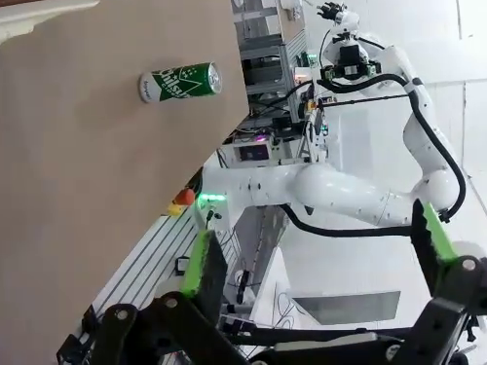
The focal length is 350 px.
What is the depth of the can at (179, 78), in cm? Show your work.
Real size ≈ 5.0 cm
Endpoints: (178, 67), (181, 98)
Size in pixels = √((181 − 178)² + (98 − 67)²) = 31 px
Depth = focal length × real size ÷ size in pixels = 350 × 5.0 ÷ 31 = 56.5 cm
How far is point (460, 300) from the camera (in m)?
0.082
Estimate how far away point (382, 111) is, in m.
4.175
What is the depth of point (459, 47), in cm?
375.1
